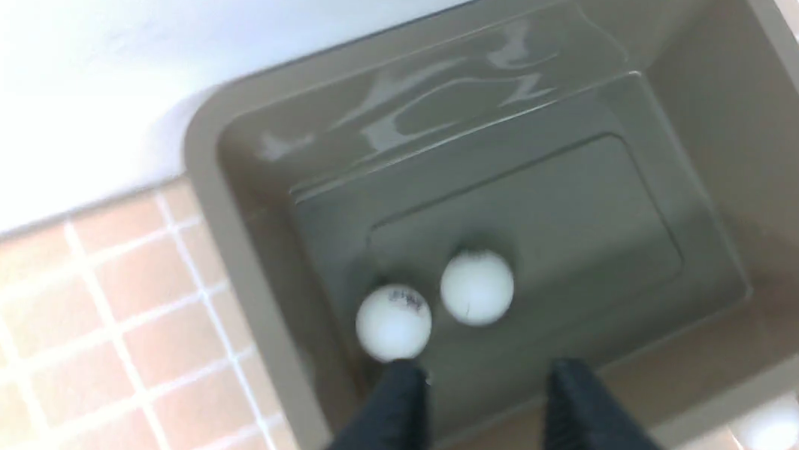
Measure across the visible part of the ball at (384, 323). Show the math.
Physical size ≈ 3.8 cm
Edge pixels: (355, 328), (430, 316)
Apparent size = √((430 - 355)² + (328 - 316)²) = 76 px
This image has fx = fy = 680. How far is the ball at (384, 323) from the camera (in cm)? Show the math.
Distance from the camera = focal length × physical size / apparent size = 680 × 3.8 / 76 = 34.0 cm
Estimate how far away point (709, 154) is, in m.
0.414
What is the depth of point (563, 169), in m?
0.406
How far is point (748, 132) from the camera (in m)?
0.382
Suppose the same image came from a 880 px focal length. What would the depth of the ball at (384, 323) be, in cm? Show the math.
Distance from the camera = focal length × physical size / apparent size = 880 × 3.8 / 76 = 44.0 cm
